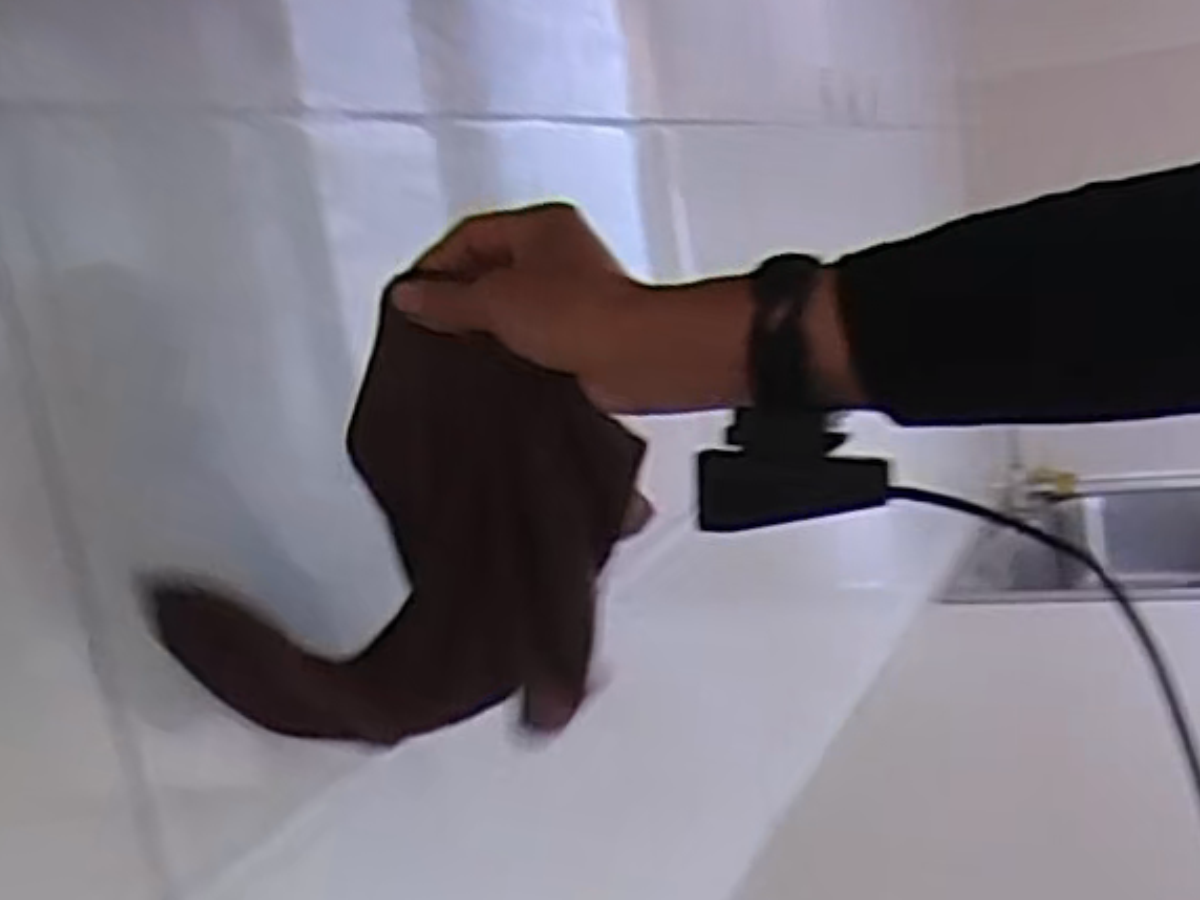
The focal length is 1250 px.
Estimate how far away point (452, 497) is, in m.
0.491
